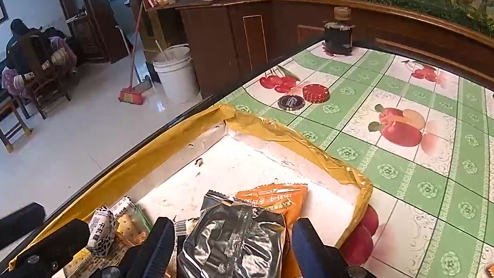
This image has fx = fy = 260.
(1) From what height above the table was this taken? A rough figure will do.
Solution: 19cm
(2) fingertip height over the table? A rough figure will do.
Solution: 8cm
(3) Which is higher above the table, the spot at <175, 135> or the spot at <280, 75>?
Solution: The spot at <175, 135>
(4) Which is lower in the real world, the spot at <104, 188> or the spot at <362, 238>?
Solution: The spot at <362, 238>
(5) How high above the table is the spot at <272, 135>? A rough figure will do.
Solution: 3cm
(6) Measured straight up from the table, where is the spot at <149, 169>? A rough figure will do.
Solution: 2cm
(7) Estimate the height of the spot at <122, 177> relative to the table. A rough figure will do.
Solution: 3cm
